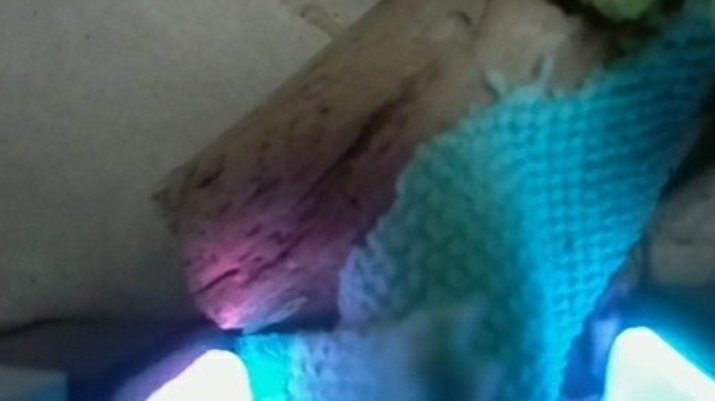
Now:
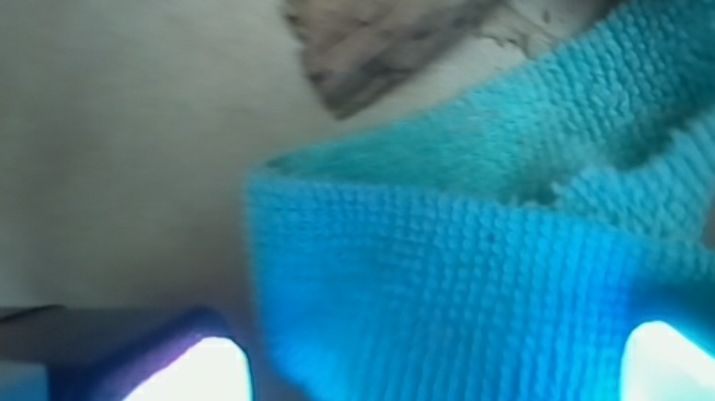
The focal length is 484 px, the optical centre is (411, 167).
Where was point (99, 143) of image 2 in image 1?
out of view
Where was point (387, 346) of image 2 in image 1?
out of view
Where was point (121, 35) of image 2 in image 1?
out of view
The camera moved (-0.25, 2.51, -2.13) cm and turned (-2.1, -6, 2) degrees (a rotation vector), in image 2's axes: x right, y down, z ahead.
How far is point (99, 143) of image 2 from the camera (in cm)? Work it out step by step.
Same point in image 1: out of view, so can't triangulate
Estimated depth ≈ 8.4 cm
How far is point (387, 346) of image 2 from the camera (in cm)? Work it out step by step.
Same point in image 1: out of view, so can't triangulate
Estimated depth ≈ 8.4 cm
